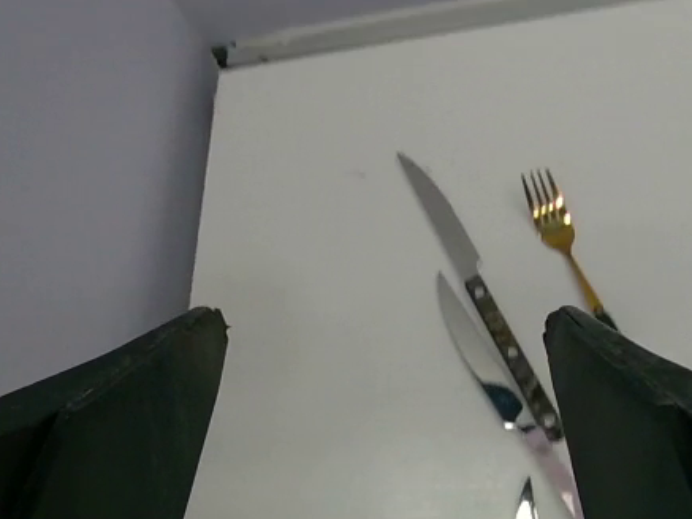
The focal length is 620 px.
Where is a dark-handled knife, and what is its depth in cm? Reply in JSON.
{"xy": [455, 239], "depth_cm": 43.4}
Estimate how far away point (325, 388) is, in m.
0.404
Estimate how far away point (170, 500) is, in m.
0.118
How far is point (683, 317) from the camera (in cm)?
38.1
